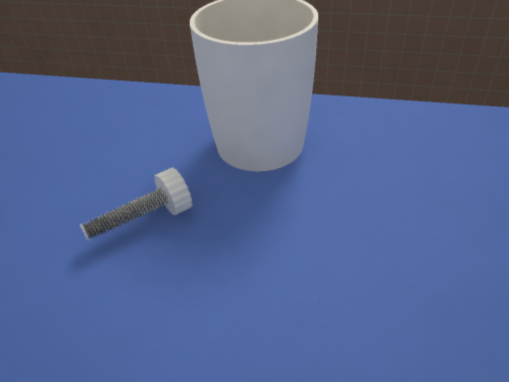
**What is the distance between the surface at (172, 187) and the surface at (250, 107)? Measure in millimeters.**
Approximately 69 mm.

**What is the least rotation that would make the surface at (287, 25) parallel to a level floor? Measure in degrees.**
Approximately 89°.

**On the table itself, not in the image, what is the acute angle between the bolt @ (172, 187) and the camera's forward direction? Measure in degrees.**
Approximately 58°.

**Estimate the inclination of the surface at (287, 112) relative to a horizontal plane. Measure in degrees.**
Approximately 86°.

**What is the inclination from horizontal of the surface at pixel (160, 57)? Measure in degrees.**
Approximately 90°.

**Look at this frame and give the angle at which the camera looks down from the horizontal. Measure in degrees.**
Approximately 43°.

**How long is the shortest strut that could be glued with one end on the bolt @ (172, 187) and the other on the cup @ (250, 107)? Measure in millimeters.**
Approximately 43 mm.

